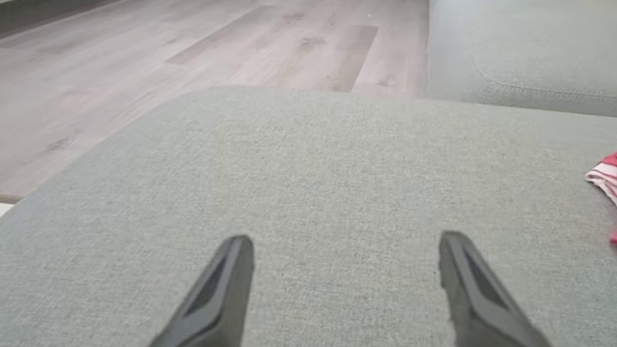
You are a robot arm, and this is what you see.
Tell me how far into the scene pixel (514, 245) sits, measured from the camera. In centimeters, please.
About 27.4 cm.
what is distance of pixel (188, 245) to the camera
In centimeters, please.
About 28.5 cm.
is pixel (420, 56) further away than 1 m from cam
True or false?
True.
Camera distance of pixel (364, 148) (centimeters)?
About 38.7 cm.
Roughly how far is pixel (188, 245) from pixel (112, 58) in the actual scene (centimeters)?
About 177.7 cm.
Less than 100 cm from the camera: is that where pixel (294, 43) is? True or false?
False.
